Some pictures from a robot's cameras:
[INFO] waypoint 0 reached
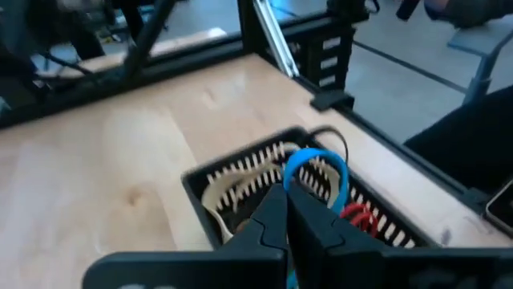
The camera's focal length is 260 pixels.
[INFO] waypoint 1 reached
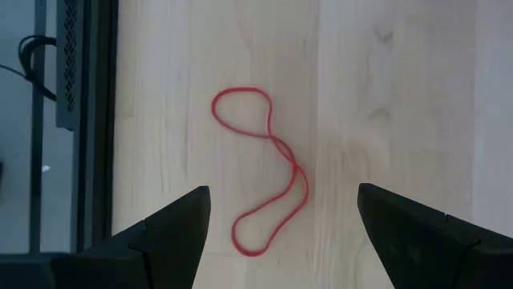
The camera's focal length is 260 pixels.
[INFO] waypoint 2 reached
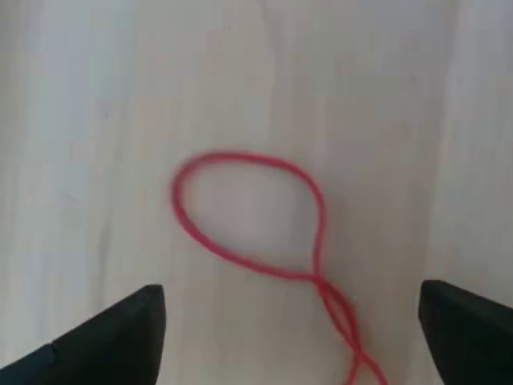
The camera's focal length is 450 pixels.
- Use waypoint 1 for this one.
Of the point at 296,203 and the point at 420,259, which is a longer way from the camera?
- The point at 296,203.
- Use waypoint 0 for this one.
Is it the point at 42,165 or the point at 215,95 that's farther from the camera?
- The point at 215,95.
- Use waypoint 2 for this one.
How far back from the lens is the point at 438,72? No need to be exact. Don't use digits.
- Twelve centimetres.
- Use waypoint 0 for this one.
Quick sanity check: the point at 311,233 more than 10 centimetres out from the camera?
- No.
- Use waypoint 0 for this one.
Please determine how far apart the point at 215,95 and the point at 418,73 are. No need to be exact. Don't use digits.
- One hundred ninety-seven centimetres.
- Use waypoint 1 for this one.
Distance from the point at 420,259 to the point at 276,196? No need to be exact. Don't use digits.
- Eleven centimetres.
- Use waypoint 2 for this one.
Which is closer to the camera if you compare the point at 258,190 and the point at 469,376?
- The point at 469,376.
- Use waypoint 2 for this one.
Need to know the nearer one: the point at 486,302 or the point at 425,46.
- The point at 486,302.
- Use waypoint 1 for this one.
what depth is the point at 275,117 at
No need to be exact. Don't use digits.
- Eighteen centimetres.
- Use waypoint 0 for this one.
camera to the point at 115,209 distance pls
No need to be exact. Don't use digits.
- Twenty-four centimetres.
